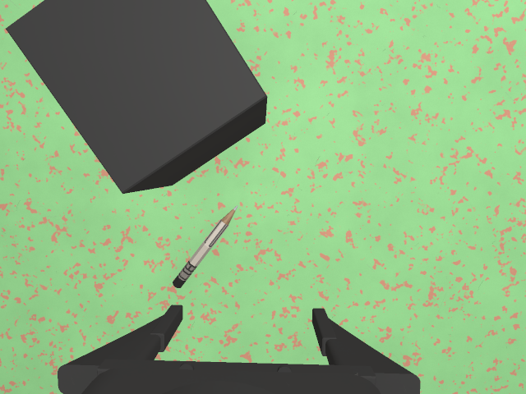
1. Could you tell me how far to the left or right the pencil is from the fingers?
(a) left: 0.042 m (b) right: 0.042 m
(a)
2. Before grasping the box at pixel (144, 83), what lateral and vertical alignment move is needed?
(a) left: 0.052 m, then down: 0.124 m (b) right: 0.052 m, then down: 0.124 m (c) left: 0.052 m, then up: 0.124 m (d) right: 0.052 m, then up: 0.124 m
(c)
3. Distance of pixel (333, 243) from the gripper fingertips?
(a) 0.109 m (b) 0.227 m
(a)
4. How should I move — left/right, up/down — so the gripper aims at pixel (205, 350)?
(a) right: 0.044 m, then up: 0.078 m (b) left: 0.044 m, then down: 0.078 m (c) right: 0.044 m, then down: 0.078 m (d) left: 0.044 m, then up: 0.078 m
(b)
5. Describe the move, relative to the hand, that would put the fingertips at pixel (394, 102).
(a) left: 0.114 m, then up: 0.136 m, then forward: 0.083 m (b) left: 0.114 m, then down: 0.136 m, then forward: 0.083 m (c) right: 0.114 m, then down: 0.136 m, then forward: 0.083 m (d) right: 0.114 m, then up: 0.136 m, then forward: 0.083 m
(d)
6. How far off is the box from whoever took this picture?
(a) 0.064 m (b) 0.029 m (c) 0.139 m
(c)
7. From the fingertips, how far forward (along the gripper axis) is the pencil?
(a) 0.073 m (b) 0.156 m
(a)
